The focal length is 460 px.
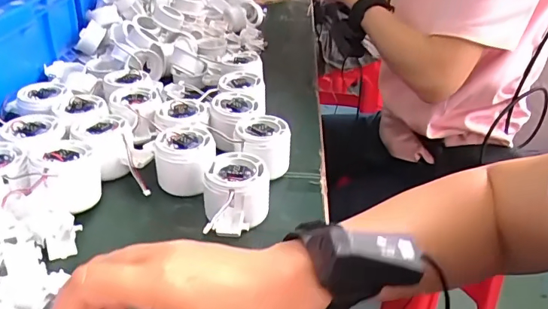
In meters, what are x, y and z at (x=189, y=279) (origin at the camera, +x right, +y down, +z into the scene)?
(-0.048, 0.071, 0.259)

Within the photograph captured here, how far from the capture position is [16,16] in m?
0.556

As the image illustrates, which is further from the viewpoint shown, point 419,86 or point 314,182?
point 419,86

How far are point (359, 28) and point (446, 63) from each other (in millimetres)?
153

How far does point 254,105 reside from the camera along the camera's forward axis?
0.515 metres

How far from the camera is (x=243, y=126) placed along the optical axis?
476 millimetres

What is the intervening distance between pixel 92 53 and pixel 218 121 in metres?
0.346

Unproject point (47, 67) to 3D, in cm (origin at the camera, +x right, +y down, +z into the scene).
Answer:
(-31.6, -12.1, 63.7)

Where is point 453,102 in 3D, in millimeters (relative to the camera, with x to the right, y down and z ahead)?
(267, -77, 678)

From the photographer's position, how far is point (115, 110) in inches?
19.55

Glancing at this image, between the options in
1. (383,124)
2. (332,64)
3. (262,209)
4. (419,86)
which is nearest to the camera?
(262,209)

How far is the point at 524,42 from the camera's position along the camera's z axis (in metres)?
0.640

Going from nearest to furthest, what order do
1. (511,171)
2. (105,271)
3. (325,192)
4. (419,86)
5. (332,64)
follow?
1. (105,271)
2. (511,171)
3. (325,192)
4. (419,86)
5. (332,64)

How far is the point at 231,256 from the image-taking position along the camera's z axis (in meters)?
0.299

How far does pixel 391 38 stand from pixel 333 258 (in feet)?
1.520

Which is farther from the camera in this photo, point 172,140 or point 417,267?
point 172,140

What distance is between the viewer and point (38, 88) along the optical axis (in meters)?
0.528

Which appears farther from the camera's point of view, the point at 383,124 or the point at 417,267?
the point at 383,124

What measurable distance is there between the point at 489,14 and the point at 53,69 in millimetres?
588

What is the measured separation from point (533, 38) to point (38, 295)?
69.3cm

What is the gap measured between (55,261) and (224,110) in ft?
0.741

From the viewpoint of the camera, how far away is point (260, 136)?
1.505 ft

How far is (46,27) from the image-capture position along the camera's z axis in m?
0.630
